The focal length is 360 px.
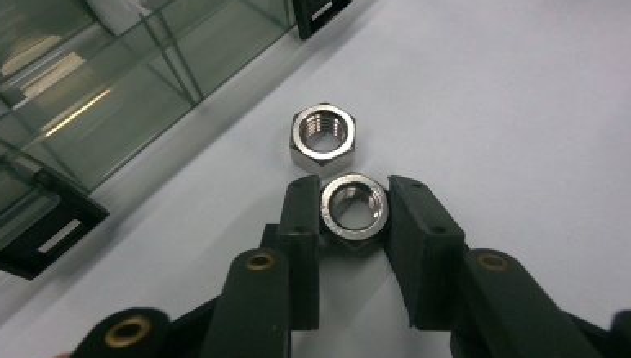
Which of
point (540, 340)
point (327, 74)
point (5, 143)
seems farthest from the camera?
point (327, 74)

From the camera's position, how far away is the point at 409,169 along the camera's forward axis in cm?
11.9

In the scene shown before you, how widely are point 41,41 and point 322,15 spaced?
107 mm

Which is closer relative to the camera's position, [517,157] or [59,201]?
[59,201]

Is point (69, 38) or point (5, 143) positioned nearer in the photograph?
point (5, 143)

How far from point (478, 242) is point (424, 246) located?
0.176 ft

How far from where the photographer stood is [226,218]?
11.5 cm

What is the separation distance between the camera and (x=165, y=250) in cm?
11.1

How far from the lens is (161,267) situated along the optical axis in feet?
0.358

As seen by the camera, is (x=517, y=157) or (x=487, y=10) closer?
(x=517, y=157)

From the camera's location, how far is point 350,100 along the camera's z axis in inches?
5.15

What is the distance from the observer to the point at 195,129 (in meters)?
0.128

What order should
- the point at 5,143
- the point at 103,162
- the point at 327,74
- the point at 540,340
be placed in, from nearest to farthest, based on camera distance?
the point at 540,340
the point at 5,143
the point at 103,162
the point at 327,74

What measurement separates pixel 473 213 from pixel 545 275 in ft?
0.089

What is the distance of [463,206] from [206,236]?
8.3cm

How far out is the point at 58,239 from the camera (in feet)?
0.342

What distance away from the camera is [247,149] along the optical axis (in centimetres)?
12.4

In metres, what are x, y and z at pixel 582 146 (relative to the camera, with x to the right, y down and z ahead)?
(0.093, -0.011, 0.120)

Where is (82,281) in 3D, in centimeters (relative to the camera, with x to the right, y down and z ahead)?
(-7.0, 3.1, 10.8)

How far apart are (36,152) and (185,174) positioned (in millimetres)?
41

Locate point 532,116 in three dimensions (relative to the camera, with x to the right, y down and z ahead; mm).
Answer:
(78, -22, 125)

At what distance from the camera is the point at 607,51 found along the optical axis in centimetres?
13.6

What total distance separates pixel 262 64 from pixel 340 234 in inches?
3.18
